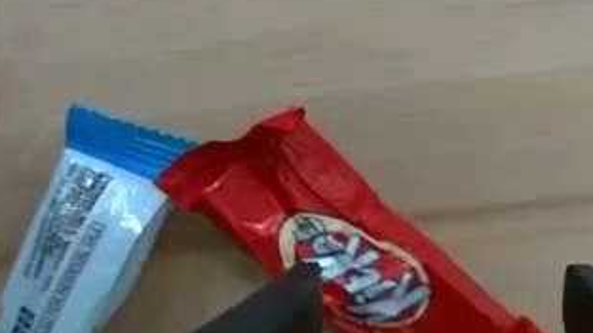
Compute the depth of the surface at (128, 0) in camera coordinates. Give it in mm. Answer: 163 mm.
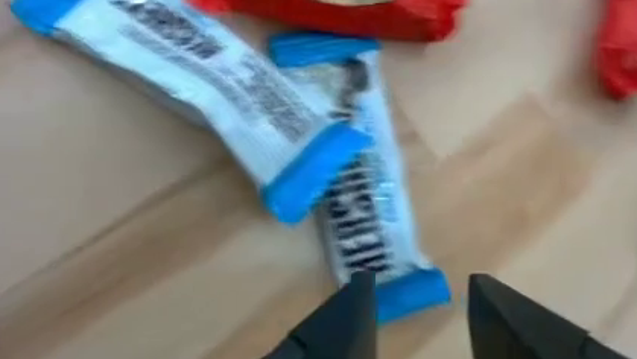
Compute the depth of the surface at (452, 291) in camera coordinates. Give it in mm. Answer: 160 mm.
